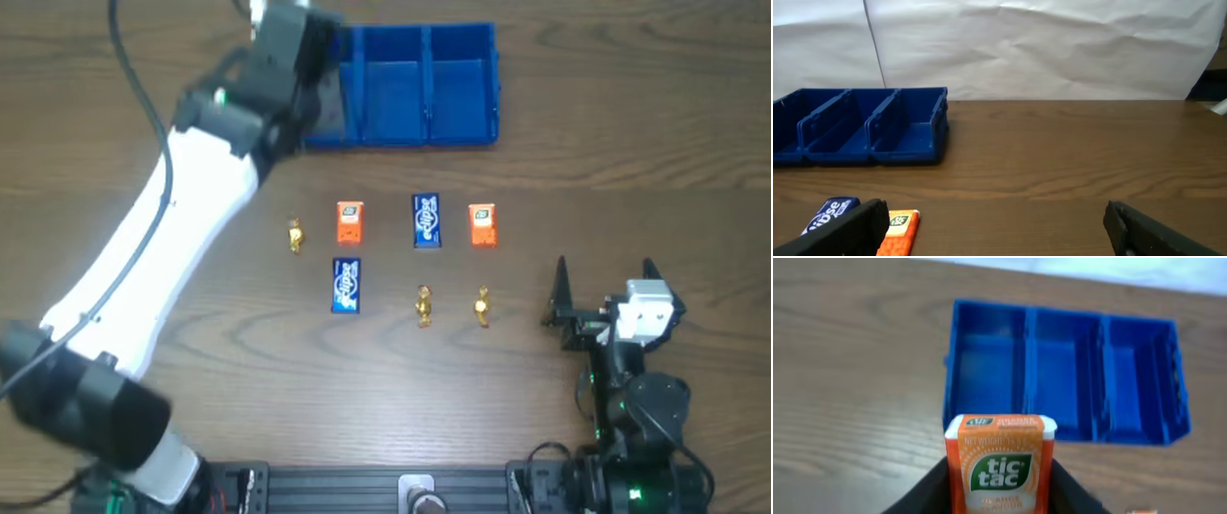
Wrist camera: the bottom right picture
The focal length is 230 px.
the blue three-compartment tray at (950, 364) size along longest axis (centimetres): 30
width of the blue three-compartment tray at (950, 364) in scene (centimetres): 17
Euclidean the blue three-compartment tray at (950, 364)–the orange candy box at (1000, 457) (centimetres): 20
